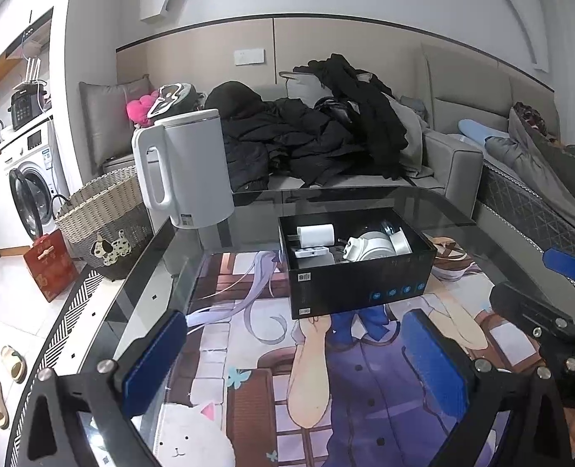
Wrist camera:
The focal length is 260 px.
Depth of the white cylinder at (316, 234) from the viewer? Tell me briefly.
Estimated at 31.8 cm.
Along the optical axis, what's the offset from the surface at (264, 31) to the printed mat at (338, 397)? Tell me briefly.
Roughly -93.9 cm.
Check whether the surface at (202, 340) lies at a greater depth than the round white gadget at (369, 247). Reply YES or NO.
NO
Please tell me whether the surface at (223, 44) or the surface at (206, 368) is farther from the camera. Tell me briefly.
The surface at (223, 44).
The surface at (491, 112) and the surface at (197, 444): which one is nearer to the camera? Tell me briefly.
Should be the surface at (197, 444).
